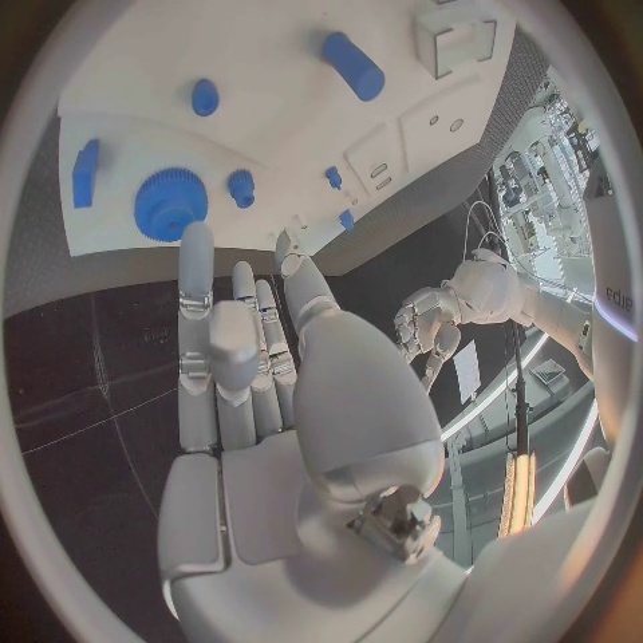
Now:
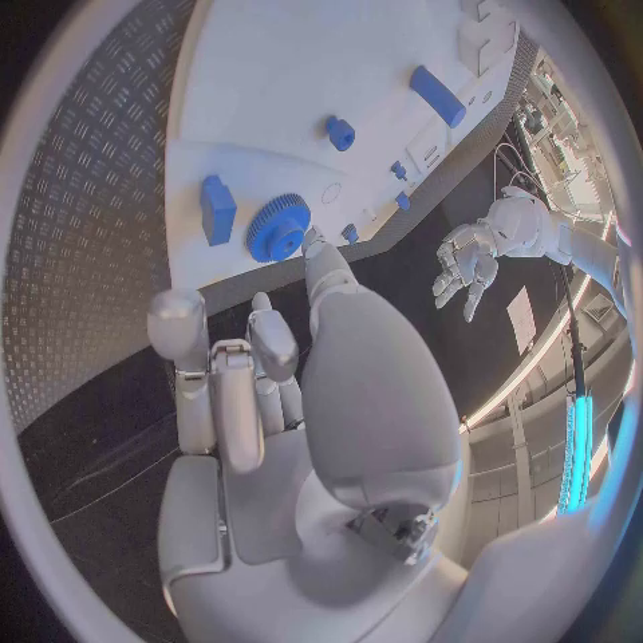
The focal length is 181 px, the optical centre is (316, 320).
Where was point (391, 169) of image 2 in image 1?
[325, 174]
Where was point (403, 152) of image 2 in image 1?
[342, 158]
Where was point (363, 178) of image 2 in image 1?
[285, 174]
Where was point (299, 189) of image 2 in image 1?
[192, 165]
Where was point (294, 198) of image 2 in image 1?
[184, 174]
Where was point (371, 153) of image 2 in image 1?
[291, 144]
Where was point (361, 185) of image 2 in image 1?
[283, 182]
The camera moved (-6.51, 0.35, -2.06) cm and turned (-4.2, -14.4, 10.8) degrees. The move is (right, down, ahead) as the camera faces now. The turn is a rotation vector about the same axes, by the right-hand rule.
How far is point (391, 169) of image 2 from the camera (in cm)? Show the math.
Match in image 1: (325, 174)
Lens distortion: too large to triangulate
Estimated depth ≈ 18.2 cm
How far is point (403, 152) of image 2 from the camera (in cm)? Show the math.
Match in image 1: (342, 158)
Lens distortion: too large to triangulate
Estimated depth ≈ 16.2 cm
